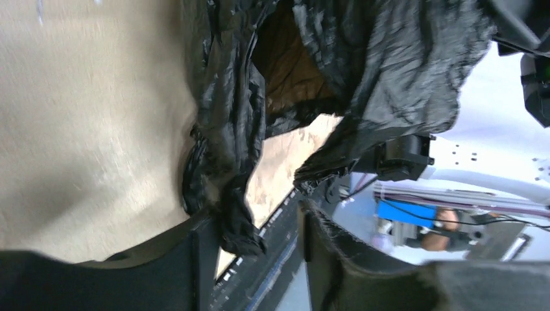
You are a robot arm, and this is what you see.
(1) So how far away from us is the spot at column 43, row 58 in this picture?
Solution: 13.2cm
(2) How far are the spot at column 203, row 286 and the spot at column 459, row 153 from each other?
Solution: 47.6cm
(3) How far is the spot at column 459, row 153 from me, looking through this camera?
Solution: 45.0cm
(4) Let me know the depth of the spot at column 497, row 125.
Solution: 66.3cm
